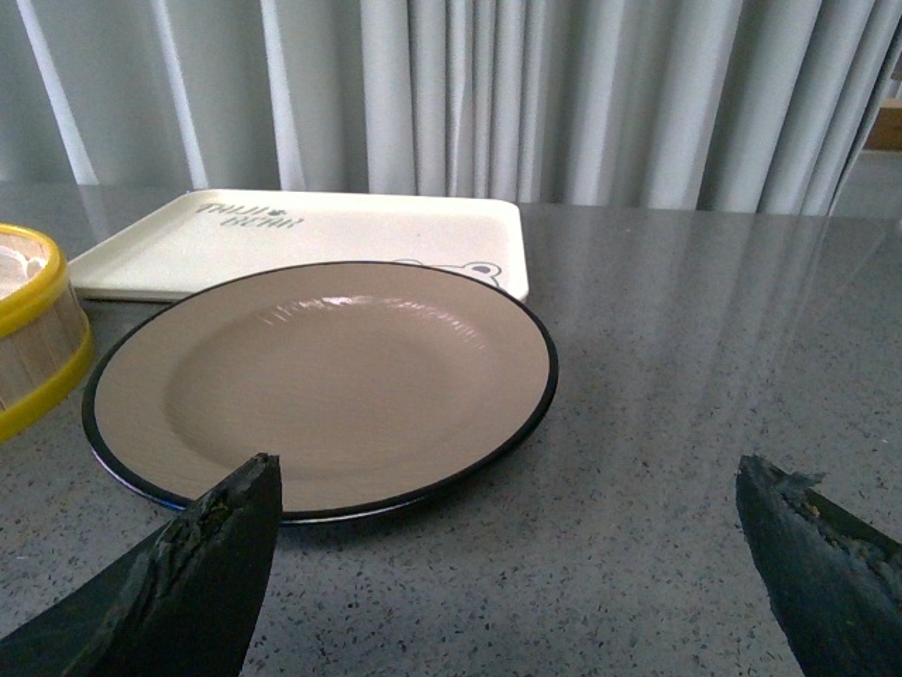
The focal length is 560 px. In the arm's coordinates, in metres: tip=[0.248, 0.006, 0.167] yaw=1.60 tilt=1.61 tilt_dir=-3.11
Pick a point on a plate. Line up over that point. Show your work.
Plate: pixel (324, 381)
Where the gripper would land: below the picture
Error right in the picture ≈ -0.082 m
Error up in the picture ≈ 0.192 m
Picture right, in the arm's axes = (cos(yaw), sin(yaw)) = (cos(1.60), sin(1.60)) = (-0.029, 1.000)
Picture up, in the arm's axes = (-sin(yaw), cos(yaw)) = (-1.000, -0.029)
Move = error right × picture right + error up × picture up = -0.082 × (-0.029, 1.000) + 0.192 × (-1.000, -0.029) = (-0.190, -0.088) m
Target = tip + move = (0.248, 0.006) + (-0.190, -0.088) = (0.058, -0.082) m
Length of the move = √((-0.190)² + (-0.088)²) = 0.209 m
Lined up already (within 0.02 m)? 0.209 ≥ 0.02, so no
